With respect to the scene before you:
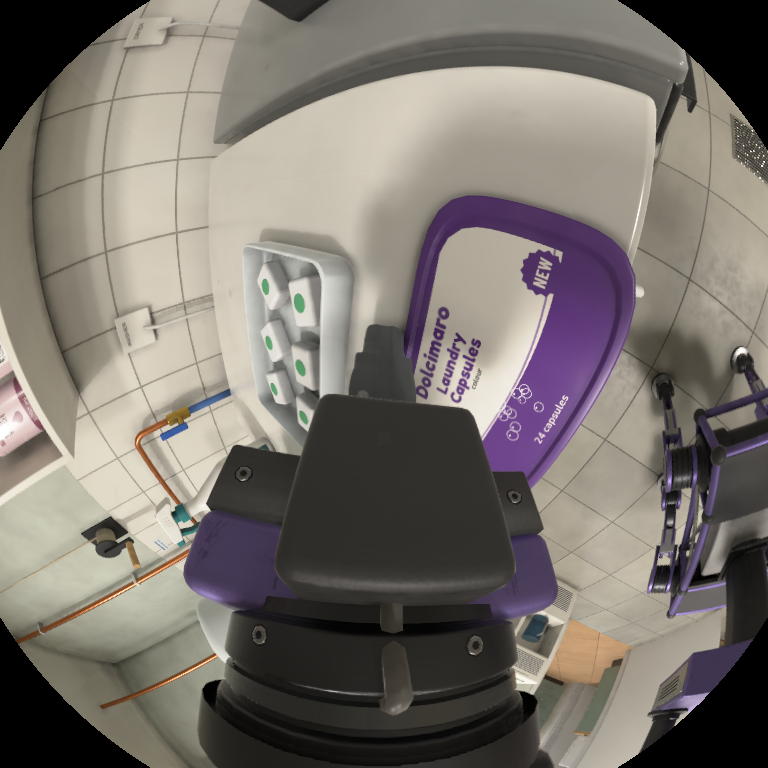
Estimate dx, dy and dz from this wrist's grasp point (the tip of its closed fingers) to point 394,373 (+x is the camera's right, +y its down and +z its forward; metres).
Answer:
(0.005, 0.024, -0.049)

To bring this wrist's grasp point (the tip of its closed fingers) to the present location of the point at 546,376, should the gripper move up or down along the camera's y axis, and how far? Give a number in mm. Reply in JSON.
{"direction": "down", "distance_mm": 25}

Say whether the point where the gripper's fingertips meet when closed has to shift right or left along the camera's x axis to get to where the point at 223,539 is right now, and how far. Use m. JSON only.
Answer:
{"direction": "left", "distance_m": 0.032}

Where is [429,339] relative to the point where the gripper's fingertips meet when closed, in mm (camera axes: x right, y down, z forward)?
(26, 4, -17)

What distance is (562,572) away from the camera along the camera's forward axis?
106.8 centimetres

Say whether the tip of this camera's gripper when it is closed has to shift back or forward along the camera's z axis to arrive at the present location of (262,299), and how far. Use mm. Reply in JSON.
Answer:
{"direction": "forward", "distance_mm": 99}

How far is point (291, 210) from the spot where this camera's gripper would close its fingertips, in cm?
15.1

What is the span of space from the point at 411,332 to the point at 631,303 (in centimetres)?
11.6

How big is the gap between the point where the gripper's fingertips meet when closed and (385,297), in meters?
0.027

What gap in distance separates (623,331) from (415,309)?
0.350 feet

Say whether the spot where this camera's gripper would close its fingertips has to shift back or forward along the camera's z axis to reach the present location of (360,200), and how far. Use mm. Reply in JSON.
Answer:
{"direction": "back", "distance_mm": 18}

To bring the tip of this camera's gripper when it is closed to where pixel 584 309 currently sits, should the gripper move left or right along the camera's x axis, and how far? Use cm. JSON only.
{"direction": "right", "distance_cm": 8.4}

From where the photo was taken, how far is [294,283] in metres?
0.191

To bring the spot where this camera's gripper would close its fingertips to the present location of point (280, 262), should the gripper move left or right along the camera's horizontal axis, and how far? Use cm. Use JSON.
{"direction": "left", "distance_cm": 9.8}

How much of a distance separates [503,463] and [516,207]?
0.444 feet

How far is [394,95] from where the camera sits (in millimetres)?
96

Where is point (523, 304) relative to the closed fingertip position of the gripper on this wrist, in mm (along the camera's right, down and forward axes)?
(63, -7, -59)

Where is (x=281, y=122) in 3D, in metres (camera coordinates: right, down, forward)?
(-0.097, -0.248, 0.157)

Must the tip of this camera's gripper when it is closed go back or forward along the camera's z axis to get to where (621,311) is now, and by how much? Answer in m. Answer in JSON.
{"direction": "back", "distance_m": 0.090}

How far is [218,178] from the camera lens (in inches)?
10.79
